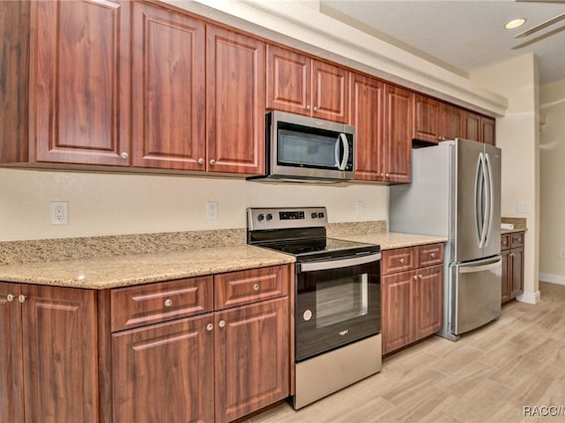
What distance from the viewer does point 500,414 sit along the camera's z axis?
1.90m

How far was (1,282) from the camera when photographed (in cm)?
141

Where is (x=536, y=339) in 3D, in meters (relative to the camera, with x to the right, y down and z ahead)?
(2.21, 1.12, 2.90)

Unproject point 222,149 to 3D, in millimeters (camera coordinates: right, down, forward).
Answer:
(-359, -370, 1961)

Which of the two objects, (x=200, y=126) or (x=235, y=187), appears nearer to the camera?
(x=200, y=126)

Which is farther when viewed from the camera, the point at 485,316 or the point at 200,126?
the point at 485,316

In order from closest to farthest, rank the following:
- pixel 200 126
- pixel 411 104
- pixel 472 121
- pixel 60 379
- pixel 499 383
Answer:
pixel 60 379 < pixel 200 126 < pixel 499 383 < pixel 411 104 < pixel 472 121

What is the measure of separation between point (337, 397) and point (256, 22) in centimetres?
233

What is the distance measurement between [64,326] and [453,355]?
266 cm

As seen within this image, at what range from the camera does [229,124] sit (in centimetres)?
198

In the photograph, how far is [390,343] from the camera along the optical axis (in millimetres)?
2479

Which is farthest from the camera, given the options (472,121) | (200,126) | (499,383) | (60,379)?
(472,121)

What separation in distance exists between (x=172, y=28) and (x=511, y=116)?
398 centimetres

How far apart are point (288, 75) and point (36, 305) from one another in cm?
189

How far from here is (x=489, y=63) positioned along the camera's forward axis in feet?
13.2

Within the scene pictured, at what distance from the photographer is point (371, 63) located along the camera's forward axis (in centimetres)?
252

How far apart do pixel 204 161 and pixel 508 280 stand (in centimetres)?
359

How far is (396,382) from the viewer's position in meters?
2.22

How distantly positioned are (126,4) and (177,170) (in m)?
0.85

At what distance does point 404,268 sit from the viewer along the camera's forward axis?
256 cm

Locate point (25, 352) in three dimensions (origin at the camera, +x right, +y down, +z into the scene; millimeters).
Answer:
(-1107, 609, 1399)

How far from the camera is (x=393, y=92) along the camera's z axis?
9.36 feet

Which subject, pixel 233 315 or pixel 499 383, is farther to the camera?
pixel 499 383
